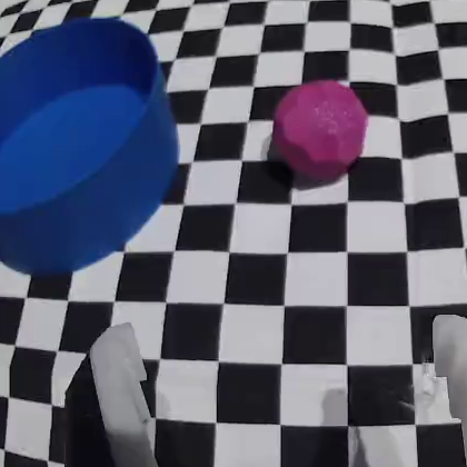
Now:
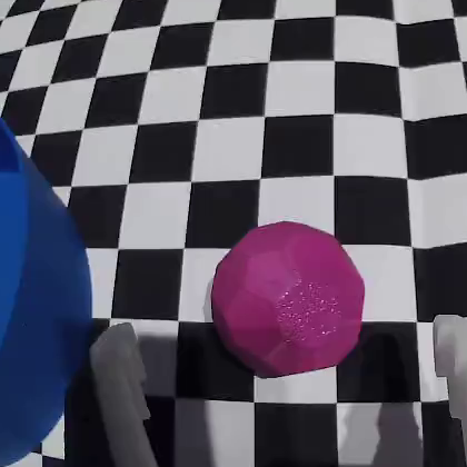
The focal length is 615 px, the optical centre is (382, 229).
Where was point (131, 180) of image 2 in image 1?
[211, 87]
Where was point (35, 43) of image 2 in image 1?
[131, 12]
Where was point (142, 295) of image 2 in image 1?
[217, 147]
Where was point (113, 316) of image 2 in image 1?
[195, 160]
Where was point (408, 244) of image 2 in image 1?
[396, 116]
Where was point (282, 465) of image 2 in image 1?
[309, 240]
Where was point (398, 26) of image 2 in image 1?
[393, 6]
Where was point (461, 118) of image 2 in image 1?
[433, 53]
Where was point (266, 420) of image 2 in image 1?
[299, 214]
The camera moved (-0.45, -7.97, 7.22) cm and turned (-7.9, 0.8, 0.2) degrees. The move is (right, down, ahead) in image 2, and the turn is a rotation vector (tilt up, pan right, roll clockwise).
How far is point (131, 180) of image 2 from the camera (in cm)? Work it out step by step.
In image 1: (211, 87)
Lens distortion: too large to triangulate
Depth by eye: about 16.2 cm
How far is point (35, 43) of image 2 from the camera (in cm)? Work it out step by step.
In image 1: (131, 12)
Lens distortion: too large to triangulate
Depth by eye: about 18.4 cm
